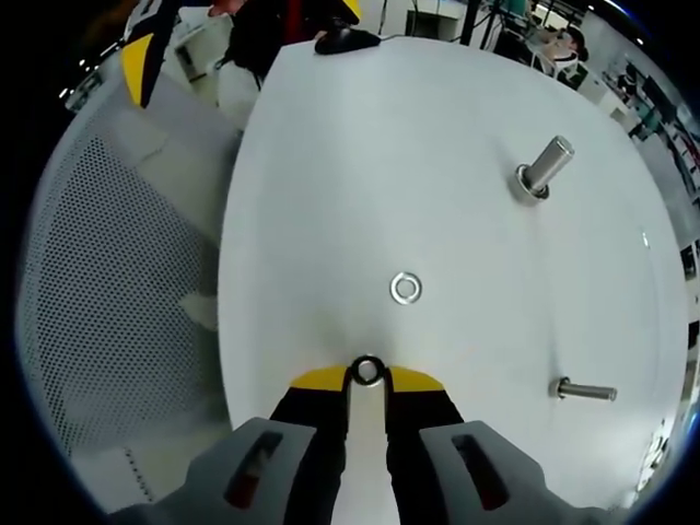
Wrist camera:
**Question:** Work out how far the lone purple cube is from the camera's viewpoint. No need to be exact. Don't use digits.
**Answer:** lone purple cube not visible

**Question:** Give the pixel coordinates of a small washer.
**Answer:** <369, 371>

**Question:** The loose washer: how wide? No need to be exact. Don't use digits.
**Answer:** two centimetres

